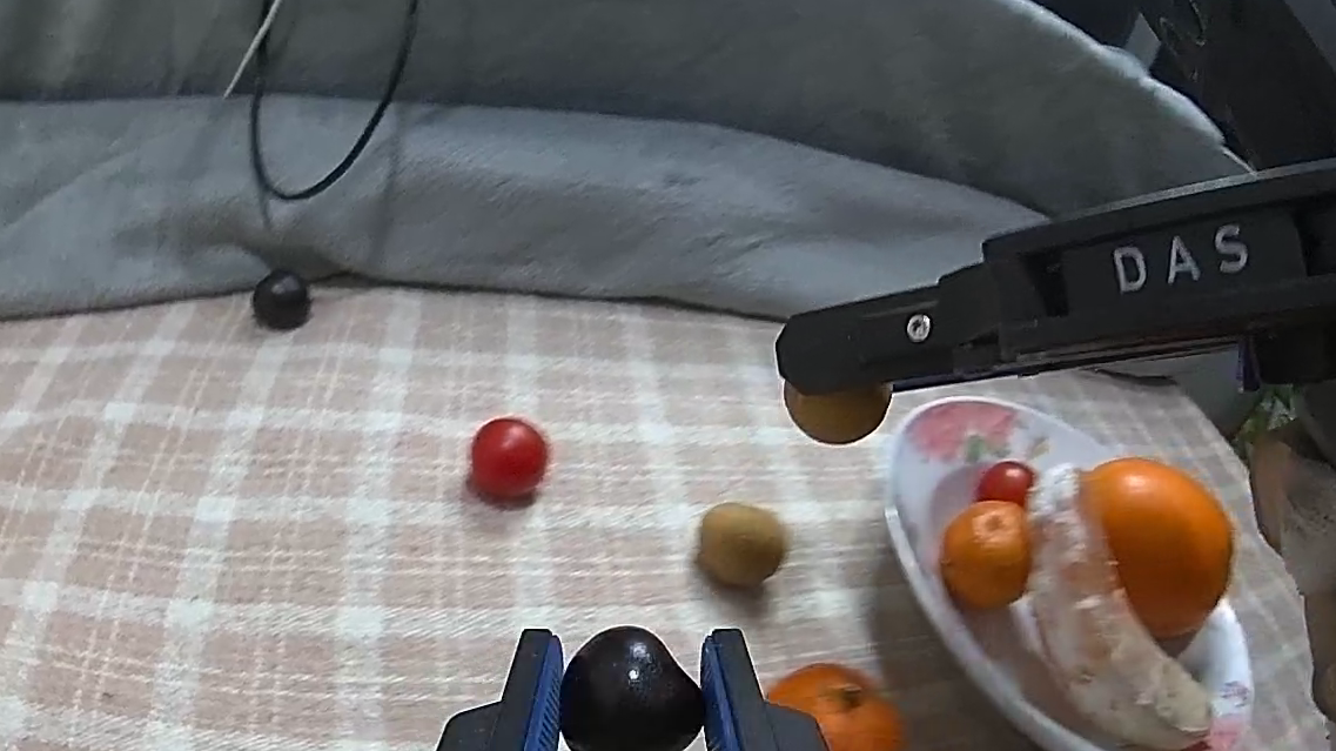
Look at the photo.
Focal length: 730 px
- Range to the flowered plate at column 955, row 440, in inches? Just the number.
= 10.4
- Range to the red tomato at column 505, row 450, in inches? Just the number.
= 8.4
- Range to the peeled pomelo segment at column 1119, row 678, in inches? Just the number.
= 6.8
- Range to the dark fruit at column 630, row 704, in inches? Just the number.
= 4.3
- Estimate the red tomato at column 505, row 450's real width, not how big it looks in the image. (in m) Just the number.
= 0.023
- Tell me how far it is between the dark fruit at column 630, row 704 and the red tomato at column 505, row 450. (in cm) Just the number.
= 11.9
